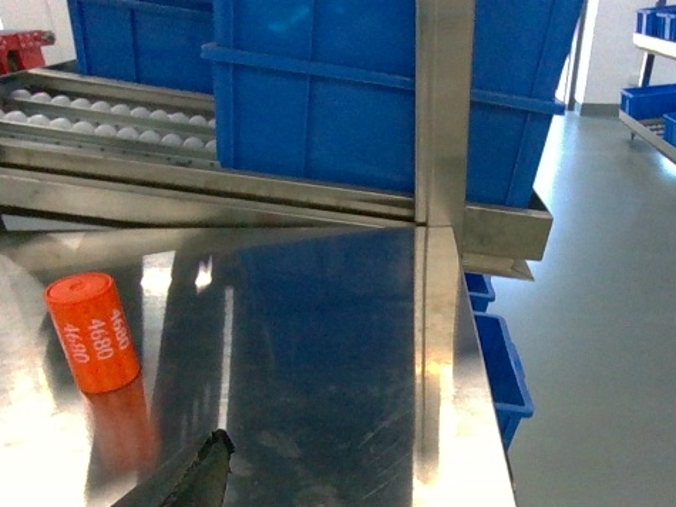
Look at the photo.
| the capacitor located at 91,332 long side (cm) | 9.2 |
